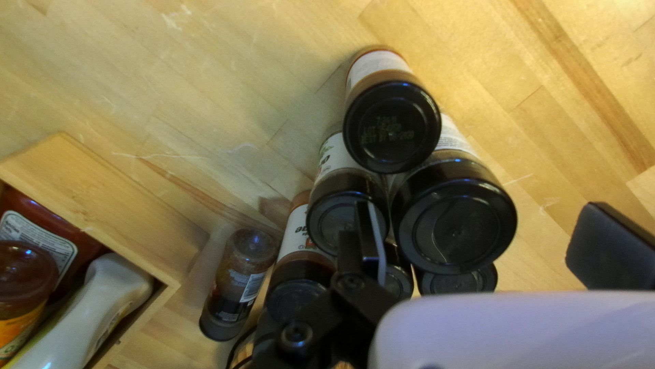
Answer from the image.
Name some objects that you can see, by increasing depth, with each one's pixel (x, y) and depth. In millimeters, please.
- pepper grinder bottle: [392, 124]; 158 mm
- spice jar with black lid: [451, 214]; 160 mm
- pepper grinder bottle: [340, 182]; 187 mm
- spice jar with black lid: [484, 279]; 202 mm
- brown bottle: [302, 271]; 215 mm
- brown bottle: [29, 274]; 246 mm
- white plastic bottle: [114, 287]; 259 mm
- wooden box: [62, 175]; 262 mm
- brown bottle: [72, 250]; 270 mm
- pepper grinder bottle: [248, 254]; 294 mm

